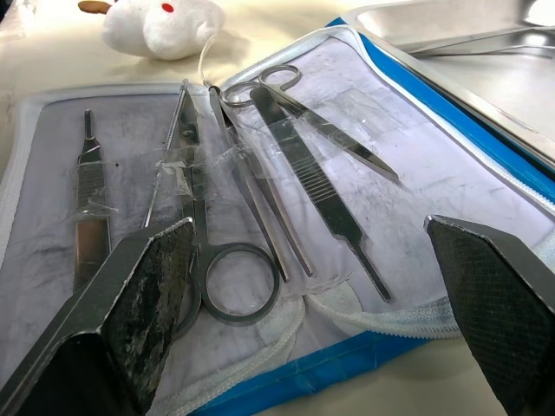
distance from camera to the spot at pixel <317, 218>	0.112 m
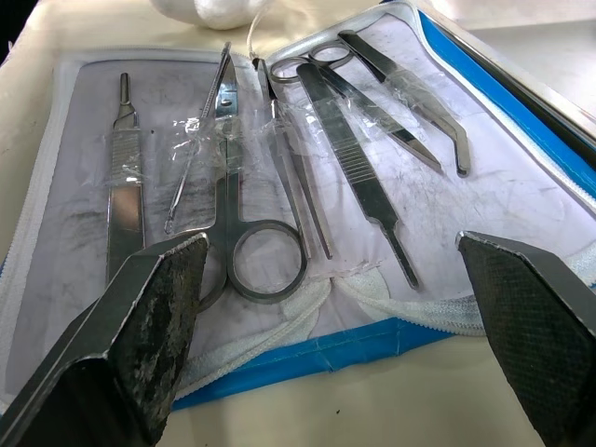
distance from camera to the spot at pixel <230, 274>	0.099 m
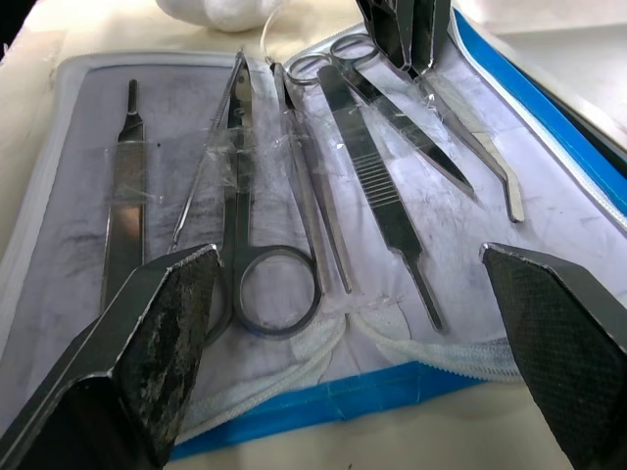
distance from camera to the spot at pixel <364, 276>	0.103 m
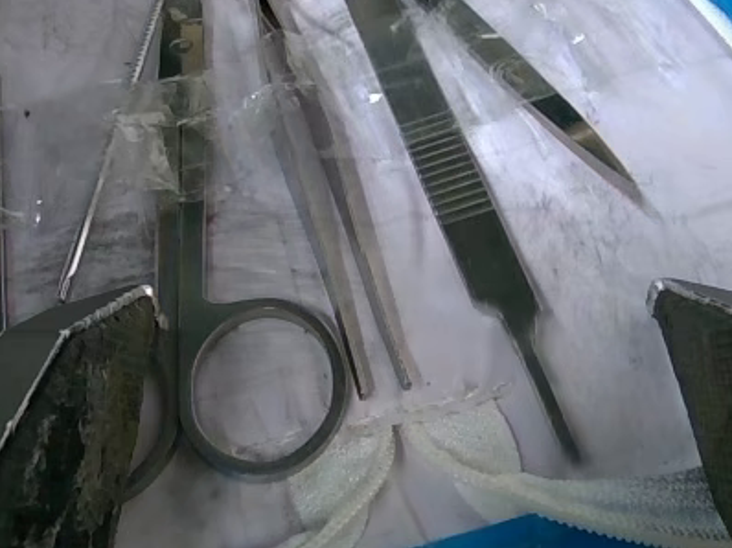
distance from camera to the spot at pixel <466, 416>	0.097 m
